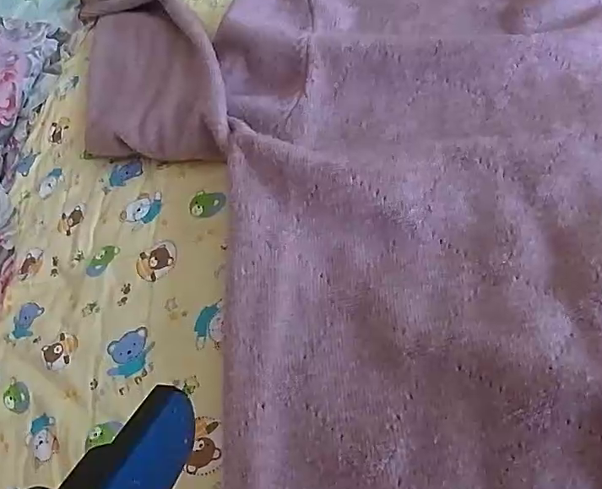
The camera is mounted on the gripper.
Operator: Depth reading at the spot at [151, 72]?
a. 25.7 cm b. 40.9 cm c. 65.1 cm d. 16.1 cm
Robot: b. 40.9 cm
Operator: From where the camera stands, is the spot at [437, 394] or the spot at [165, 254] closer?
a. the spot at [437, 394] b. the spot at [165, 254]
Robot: a. the spot at [437, 394]
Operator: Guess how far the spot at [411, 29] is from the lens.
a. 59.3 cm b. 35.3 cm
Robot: b. 35.3 cm
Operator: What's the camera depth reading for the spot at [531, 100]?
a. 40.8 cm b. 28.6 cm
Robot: b. 28.6 cm
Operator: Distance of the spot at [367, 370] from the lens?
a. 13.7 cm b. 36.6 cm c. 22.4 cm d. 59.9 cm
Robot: c. 22.4 cm
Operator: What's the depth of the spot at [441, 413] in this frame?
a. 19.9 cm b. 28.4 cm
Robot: a. 19.9 cm
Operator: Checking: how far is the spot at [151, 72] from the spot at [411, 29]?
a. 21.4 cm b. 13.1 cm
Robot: a. 21.4 cm
